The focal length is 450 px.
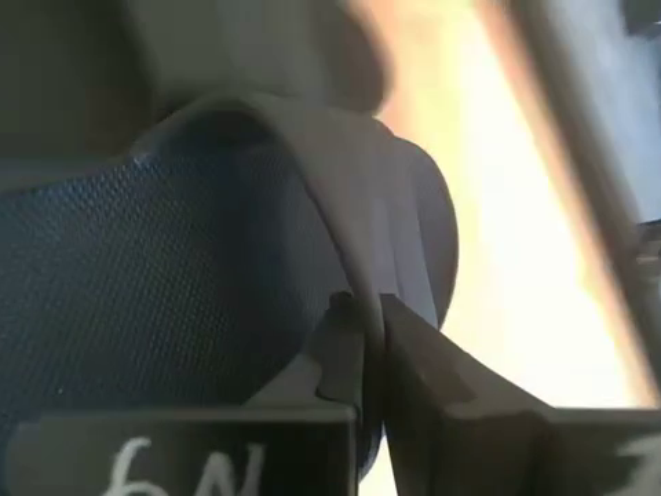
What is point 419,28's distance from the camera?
261mm

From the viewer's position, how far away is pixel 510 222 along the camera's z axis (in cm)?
26.8

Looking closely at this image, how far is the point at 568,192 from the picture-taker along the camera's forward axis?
0.301m

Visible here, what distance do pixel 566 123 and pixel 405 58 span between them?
0.135 m

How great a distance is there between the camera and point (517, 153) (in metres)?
0.283

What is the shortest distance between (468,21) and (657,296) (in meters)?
0.224

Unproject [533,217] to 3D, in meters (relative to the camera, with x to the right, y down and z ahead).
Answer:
(0.126, -0.019, 0.279)

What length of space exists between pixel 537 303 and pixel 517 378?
48 millimetres

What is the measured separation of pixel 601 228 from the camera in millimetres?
309

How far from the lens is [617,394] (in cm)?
28.6

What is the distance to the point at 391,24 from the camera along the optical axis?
25.2 cm

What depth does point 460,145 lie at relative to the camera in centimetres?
25.9

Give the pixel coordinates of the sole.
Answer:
(68, 276)

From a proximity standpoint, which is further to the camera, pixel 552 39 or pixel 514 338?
pixel 552 39

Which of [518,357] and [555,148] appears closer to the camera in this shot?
[518,357]

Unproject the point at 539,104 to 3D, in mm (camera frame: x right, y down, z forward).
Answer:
(142, -98, 304)

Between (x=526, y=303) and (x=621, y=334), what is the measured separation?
0.093 m
